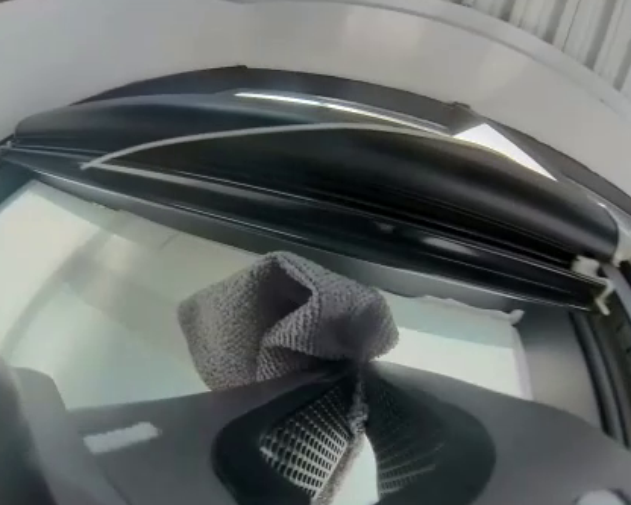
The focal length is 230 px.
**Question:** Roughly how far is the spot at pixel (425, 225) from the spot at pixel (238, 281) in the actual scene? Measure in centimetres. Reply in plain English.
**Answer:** The vector from the spot at pixel (425, 225) to the spot at pixel (238, 281) has a length of 9.5cm.

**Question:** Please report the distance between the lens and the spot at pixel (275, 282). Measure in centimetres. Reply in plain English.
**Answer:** The estimated depth of the spot at pixel (275, 282) from the camera is 11.0cm.

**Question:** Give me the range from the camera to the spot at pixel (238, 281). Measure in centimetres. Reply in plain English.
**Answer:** From the viewpoint of this photo, the spot at pixel (238, 281) is 11.1cm away.

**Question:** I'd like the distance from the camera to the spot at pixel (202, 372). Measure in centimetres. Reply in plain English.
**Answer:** The spot at pixel (202, 372) is at a depth of 11.5cm.

